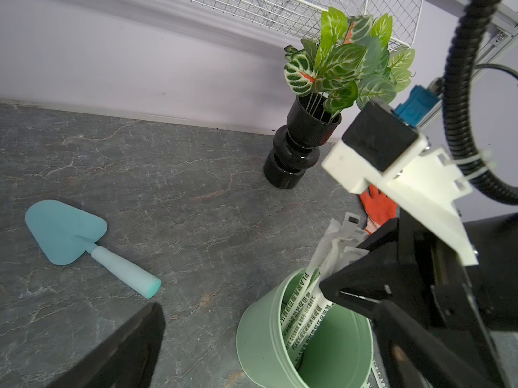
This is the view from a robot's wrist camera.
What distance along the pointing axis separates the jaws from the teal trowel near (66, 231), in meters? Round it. Still 0.19 meters.
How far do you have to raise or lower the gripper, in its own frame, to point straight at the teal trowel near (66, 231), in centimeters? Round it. Move 10 centimeters down.
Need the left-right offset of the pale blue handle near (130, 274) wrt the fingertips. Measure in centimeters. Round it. It's 18 centimeters to the left.
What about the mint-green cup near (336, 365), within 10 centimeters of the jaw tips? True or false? false
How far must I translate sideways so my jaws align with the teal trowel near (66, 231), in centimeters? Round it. 28 centimeters to the left, roughly.
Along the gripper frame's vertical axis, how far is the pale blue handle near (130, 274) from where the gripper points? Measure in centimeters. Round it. Move 13 centimeters down.
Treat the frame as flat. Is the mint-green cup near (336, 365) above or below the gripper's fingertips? In the frame, the mint-green cup near (336, 365) is below the gripper's fingertips.
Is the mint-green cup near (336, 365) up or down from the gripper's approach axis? You'd move down.
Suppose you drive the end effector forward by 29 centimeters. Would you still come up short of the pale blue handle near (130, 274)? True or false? false
